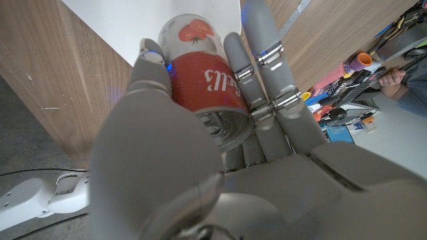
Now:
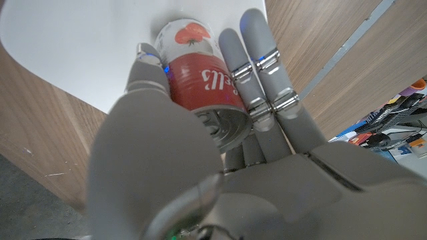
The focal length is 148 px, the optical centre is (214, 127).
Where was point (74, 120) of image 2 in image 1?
[75, 49]
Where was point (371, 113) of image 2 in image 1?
[331, 85]
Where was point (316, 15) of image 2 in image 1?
out of view
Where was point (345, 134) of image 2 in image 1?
[311, 105]
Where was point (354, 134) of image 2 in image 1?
[319, 106]
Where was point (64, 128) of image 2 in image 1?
[65, 56]
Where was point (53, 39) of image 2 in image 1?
out of view
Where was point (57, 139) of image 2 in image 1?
[57, 68]
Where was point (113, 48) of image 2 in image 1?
out of view
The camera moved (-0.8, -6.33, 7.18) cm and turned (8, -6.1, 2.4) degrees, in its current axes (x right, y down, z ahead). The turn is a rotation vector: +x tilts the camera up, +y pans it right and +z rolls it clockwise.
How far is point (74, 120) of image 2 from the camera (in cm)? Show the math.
In image 1: (75, 49)
Lens distortion: small, but non-square pixels can throw off triangulation
Estimated depth: about 20.9 cm
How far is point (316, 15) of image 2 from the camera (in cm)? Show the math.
In image 1: out of view, so can't triangulate
Estimated depth: about 16.9 cm
